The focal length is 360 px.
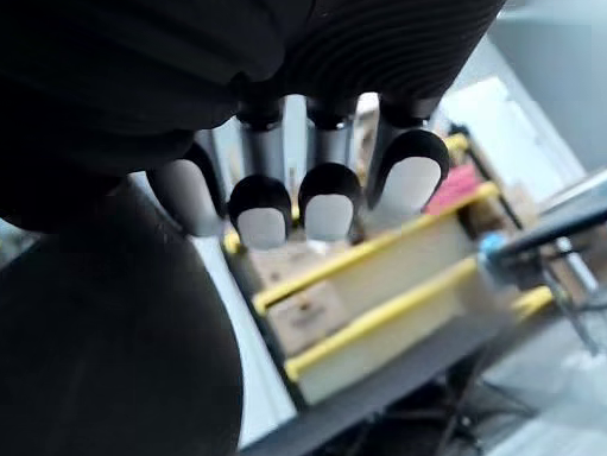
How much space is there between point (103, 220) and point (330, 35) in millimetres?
56

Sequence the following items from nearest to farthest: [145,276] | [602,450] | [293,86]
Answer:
[145,276] → [293,86] → [602,450]

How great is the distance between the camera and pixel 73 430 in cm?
5.7

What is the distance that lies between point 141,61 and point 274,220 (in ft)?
0.216

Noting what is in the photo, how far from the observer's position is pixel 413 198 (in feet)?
0.347

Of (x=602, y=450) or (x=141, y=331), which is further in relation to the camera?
(x=602, y=450)

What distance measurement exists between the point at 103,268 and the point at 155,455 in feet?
0.134

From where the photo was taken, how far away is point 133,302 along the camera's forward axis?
0.060 metres

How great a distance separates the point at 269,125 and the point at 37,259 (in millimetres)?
70

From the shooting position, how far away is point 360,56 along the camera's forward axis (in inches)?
3.10

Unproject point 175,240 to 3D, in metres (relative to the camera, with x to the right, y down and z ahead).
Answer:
(-0.027, 0.003, 0.075)

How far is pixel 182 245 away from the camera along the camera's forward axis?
76 millimetres

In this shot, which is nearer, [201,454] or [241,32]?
[241,32]

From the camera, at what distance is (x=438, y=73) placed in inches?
3.21

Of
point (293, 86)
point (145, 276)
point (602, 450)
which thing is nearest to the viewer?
point (145, 276)

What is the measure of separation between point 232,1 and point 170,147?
0.083 ft

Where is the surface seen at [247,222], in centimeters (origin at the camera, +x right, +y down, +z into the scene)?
(-1.7, -0.1, 10.8)

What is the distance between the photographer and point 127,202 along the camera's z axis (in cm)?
6.9

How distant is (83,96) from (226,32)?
2.1 centimetres

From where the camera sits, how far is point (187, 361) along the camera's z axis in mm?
68

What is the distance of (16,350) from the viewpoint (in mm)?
54

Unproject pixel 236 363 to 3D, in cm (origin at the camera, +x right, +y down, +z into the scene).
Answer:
(-1.6, 3.3, 8.6)

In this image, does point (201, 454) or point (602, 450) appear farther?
point (602, 450)
